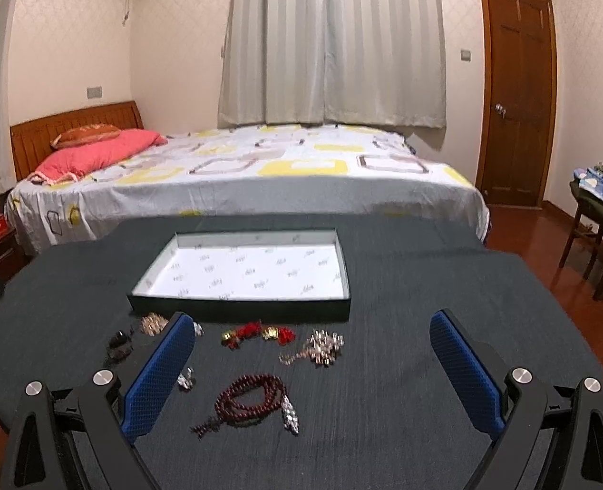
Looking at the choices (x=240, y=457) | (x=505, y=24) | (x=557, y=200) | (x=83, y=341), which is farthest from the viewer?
(x=557, y=200)

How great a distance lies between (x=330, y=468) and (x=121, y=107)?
257.8cm

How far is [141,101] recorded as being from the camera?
6.603 ft

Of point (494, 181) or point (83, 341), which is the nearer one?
point (83, 341)

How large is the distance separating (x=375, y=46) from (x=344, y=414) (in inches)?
82.15

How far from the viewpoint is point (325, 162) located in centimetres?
87.1

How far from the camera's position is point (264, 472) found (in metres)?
0.201

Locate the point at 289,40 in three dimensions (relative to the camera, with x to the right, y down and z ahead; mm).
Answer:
(-95, -1409, 1661)

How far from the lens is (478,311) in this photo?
1.184 ft

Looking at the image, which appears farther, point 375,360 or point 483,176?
point 483,176

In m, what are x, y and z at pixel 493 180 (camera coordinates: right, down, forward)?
(1.589, -0.524, 1.999)

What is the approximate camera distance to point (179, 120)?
2.086 m

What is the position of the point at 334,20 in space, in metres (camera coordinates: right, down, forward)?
(0.209, -1.544, 1.563)

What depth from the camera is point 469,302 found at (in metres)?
0.381

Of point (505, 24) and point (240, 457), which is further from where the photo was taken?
point (505, 24)

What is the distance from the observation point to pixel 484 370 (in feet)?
0.224

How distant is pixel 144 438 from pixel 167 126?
2430 millimetres

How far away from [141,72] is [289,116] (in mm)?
1409

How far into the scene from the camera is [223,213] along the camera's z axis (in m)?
0.783

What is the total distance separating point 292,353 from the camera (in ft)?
1.085

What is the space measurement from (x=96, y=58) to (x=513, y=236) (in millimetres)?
3322

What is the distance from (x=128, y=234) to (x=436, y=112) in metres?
2.038

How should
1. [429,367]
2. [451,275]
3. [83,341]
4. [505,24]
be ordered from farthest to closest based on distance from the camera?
[505,24]
[451,275]
[83,341]
[429,367]
